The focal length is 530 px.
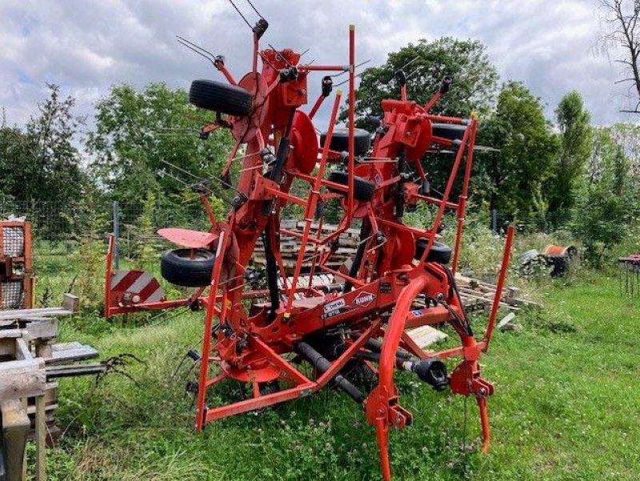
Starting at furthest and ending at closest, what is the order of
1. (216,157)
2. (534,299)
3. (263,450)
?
(216,157) → (534,299) → (263,450)

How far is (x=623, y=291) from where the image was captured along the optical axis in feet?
36.3

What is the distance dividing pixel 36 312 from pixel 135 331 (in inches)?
122

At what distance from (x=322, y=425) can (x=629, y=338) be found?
5719 mm

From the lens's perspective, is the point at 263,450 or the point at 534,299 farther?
the point at 534,299

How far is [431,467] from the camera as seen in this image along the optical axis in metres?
3.76

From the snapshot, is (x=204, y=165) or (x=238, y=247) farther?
(x=204, y=165)

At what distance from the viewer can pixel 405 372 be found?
17.9 ft

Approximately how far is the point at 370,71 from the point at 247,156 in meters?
20.1

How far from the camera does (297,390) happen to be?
3.85 meters

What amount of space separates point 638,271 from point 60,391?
10.9 meters

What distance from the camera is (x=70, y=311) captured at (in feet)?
13.3

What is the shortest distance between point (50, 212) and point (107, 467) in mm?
10525

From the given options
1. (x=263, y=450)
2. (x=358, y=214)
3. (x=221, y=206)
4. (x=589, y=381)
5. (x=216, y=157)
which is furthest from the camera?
(x=216, y=157)

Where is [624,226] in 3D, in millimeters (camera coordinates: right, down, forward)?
(7720, -347, 13547)

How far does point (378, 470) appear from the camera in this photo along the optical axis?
11.9 ft

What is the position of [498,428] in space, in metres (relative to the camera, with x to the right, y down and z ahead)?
(1.53, 1.60, 4.57)

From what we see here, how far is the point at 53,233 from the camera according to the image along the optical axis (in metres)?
11.9

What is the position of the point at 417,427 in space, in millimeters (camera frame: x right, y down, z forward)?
(776, 1488, 4253)

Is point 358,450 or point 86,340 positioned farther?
point 86,340

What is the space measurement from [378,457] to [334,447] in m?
0.33

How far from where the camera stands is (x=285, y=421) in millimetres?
4245

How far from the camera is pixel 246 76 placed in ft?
13.8
